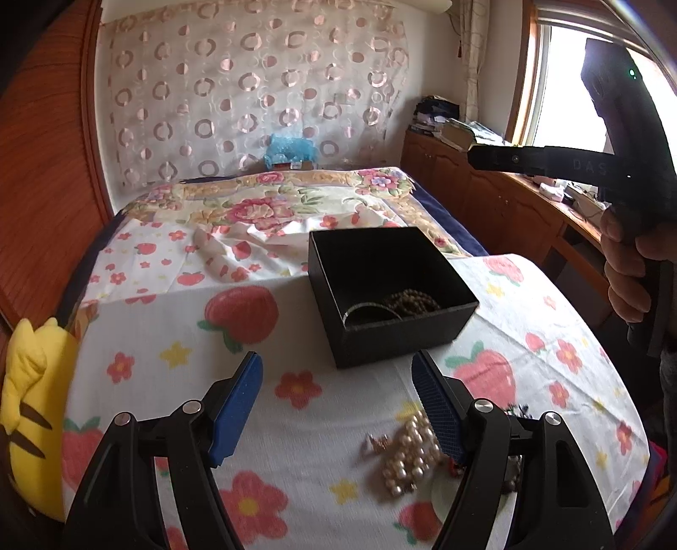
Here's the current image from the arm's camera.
Report the depth difference of pixel (202, 100) with respect to pixel (286, 291). (Unit: m)
Pixel (202, 100) sits 0.98 m further back.
Report the depth difference of pixel (311, 76) with respect to pixel (352, 236). (Unit: m)
Pixel (311, 76) sits 1.12 m further back.
Report the depth difference of pixel (370, 119) with respect to pixel (412, 488). (Unit: m)
Pixel (370, 119) sits 1.58 m further back.
What's the depth to pixel (455, 192) (m)?
I'd say 1.58 m.
